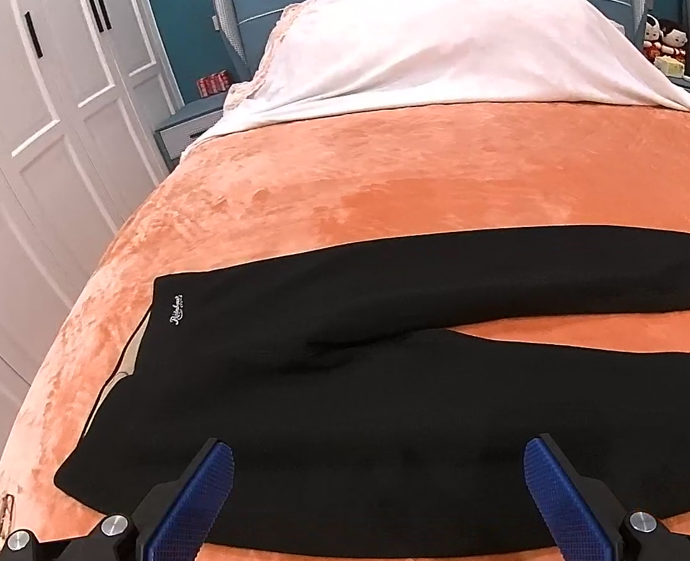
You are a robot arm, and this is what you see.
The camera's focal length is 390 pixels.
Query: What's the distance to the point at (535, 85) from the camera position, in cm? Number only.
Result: 83.4
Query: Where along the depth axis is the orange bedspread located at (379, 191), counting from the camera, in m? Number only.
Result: 0.586
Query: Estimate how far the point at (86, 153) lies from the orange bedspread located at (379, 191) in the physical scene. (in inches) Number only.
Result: 51.1
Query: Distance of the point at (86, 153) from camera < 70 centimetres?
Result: no
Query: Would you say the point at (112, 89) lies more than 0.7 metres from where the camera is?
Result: yes
